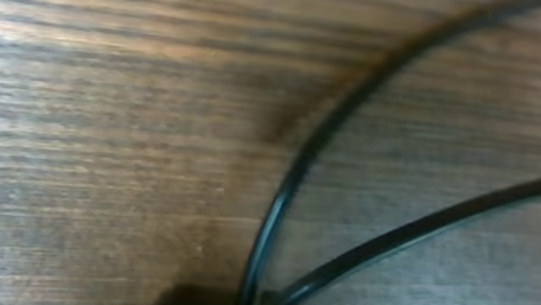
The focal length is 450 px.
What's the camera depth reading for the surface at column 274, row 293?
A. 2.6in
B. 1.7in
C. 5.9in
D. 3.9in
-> D
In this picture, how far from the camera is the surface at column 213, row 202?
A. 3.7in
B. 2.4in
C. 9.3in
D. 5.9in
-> A
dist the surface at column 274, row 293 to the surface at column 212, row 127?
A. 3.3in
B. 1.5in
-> B
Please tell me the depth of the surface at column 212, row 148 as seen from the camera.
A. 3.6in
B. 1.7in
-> A
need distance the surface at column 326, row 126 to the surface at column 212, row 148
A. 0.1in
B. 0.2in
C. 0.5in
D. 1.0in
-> D
